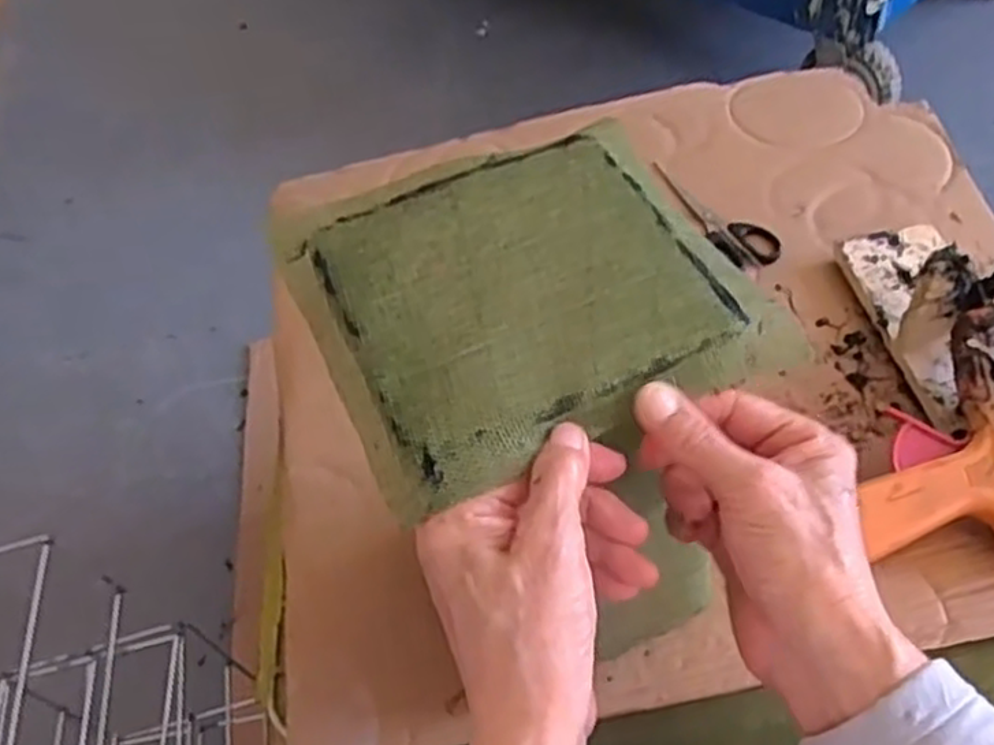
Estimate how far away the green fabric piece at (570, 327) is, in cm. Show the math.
Opposite edges: (367, 456), (788, 309)
Real size ≈ 18.5 cm
Apparent size = √((788 − 367)² + (456 − 309)²) = 446 px
Focal length ≈ 910 px
Distance from the camera = focal length × real size / apparent size = 910 × 18.5 / 446 = 37.7 cm
